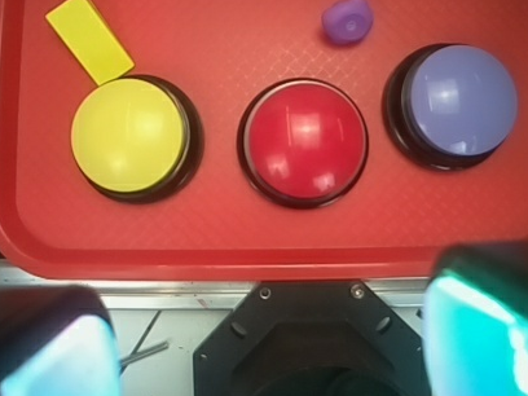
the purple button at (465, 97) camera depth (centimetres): 26.7
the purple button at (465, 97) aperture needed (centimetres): 7.0
